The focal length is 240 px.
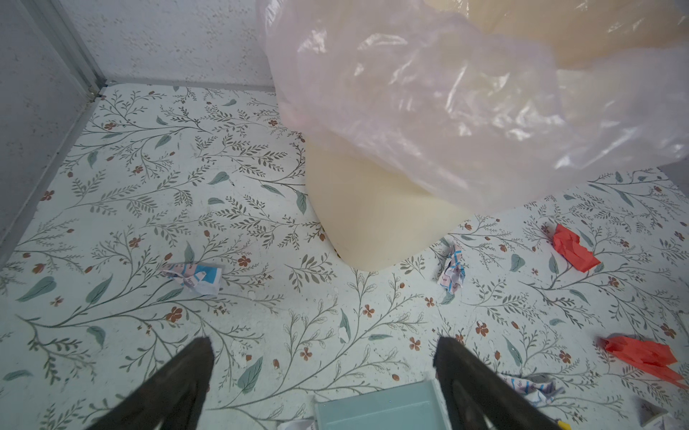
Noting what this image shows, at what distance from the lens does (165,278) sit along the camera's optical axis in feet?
0.95

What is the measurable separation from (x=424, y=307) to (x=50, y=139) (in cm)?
62.0

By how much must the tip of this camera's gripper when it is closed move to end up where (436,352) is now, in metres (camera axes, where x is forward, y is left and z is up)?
(0.000, -0.045, 0.000)

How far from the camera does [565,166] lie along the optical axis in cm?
8.2

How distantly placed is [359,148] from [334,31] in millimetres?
45

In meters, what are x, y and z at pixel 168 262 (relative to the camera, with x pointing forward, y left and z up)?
(0.301, 0.192, -0.056)

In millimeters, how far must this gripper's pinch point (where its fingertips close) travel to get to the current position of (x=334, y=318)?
208

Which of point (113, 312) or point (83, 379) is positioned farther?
point (113, 312)

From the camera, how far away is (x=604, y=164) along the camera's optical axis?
8.5 centimetres

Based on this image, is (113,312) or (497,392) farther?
(113,312)

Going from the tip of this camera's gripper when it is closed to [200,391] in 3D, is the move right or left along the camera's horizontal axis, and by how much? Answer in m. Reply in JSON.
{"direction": "left", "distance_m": 0.042}

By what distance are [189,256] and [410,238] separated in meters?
0.27

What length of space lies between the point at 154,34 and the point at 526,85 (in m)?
0.57

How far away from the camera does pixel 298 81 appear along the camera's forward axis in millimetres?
108

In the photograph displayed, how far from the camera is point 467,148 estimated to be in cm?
8.7

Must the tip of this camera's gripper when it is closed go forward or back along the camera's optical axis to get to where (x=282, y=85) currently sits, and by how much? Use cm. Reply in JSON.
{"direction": "forward", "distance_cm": 2.8}

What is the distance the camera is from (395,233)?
0.718 ft

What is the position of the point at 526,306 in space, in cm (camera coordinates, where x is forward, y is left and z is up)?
(32.6, -27.4, -11.8)

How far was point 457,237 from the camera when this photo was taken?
36.7 centimetres

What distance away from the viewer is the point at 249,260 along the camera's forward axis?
313mm

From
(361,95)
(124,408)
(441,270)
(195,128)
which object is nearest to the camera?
(124,408)

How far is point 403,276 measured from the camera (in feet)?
1.07

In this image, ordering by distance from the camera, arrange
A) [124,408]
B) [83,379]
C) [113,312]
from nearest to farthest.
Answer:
[124,408] → [83,379] → [113,312]

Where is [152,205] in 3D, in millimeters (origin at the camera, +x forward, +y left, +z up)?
(336, 236, 11)

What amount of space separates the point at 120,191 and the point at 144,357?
0.22 meters

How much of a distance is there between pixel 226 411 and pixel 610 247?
1.950 ft

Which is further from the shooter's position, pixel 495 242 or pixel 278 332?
pixel 495 242
